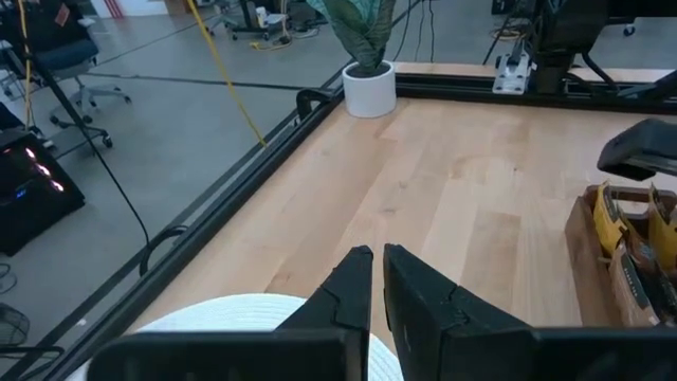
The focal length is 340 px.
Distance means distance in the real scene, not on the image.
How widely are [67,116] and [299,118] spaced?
3.573 meters

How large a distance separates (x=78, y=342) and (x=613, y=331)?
1.386 feet

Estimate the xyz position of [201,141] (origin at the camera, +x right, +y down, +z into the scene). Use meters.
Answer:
(-1.042, -0.393, 2.544)

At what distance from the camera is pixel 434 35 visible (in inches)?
136.84

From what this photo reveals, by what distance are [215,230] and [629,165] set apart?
1.366 feet

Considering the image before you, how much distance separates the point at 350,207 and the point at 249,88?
121.86 inches

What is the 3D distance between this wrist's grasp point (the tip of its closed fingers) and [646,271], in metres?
0.252

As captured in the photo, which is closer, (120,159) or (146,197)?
(146,197)

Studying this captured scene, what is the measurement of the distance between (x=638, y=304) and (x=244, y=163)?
2175 millimetres

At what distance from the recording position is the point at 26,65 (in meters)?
2.385

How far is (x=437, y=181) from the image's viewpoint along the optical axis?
46.4cm

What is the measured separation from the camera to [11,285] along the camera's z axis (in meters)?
1.673

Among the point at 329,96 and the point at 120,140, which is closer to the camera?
the point at 329,96

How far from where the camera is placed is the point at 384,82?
59.1 centimetres

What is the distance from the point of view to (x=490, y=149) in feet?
1.647

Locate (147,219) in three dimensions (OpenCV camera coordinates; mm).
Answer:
(-1091, 144, 1915)

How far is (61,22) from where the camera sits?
9.703 feet

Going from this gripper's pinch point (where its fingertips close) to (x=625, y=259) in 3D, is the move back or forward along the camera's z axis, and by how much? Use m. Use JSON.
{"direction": "forward", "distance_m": 0.134}

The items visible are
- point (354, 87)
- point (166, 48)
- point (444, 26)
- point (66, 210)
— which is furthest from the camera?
point (166, 48)

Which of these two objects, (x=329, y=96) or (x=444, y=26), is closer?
(x=329, y=96)

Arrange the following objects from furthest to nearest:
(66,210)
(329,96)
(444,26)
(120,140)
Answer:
(444,26) > (120,140) > (66,210) > (329,96)

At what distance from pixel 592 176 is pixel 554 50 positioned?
0.219 m

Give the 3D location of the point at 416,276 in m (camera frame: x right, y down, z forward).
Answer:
(0.018, 0.019, 0.080)

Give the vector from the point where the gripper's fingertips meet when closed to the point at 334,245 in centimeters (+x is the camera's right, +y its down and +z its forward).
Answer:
(-1.8, 4.0, 29.1)

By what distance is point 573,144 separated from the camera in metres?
0.483

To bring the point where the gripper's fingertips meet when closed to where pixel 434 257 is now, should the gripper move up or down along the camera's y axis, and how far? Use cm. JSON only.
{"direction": "down", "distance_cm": 4.9}

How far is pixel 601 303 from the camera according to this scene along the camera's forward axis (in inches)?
10.52
